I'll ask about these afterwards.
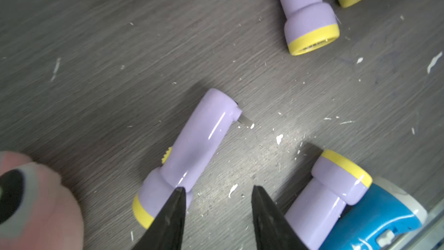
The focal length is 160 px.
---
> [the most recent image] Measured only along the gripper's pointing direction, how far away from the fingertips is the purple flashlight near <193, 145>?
1.7 inches
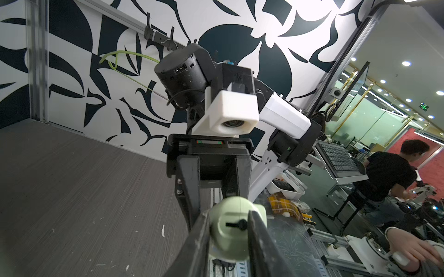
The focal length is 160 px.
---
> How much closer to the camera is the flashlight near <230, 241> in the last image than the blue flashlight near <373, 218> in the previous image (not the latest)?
2.8 inches
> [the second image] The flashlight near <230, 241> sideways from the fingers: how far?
right: 0.1 inches
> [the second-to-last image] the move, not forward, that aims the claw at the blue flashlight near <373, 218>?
right: 6.2 inches / down: 3.2 inches
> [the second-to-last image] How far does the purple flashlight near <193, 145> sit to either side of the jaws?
left: 0.8 inches
